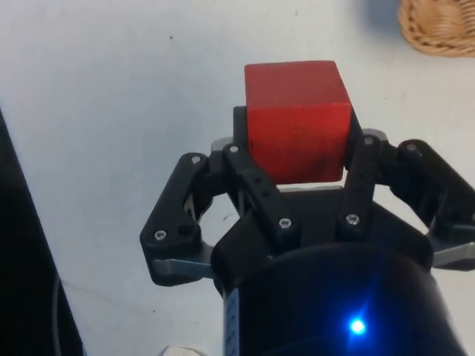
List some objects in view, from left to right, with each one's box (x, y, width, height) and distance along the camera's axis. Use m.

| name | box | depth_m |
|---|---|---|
| white object | [0, 0, 475, 356] | 0.454 |
| wicker basket | [399, 0, 76, 57] | 0.355 |

